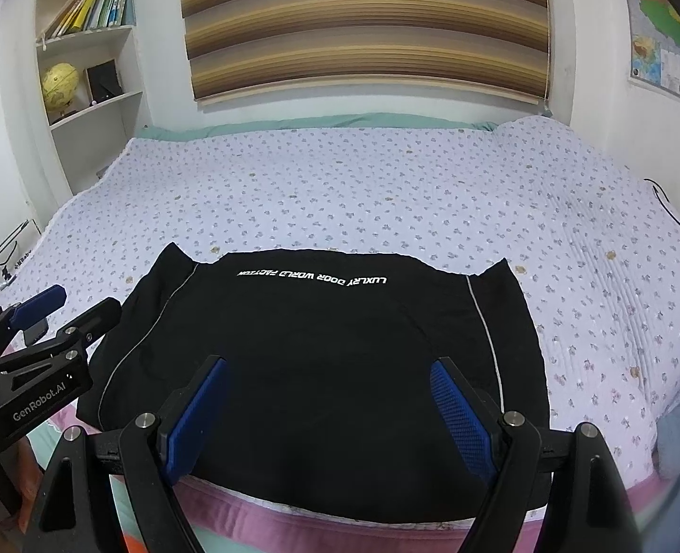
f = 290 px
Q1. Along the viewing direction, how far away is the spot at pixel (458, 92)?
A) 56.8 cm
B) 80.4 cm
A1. B) 80.4 cm

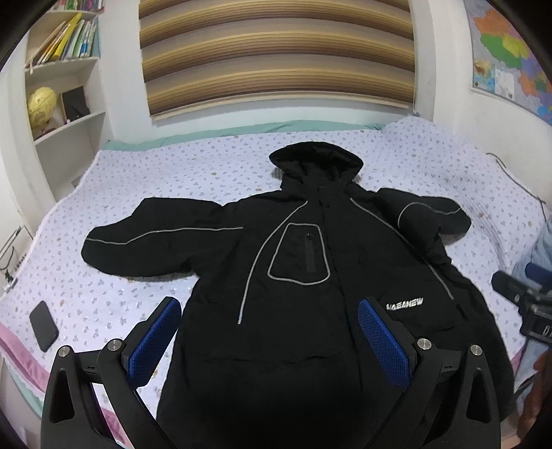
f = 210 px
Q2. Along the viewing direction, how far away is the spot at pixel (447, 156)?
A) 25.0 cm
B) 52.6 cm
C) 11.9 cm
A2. B) 52.6 cm

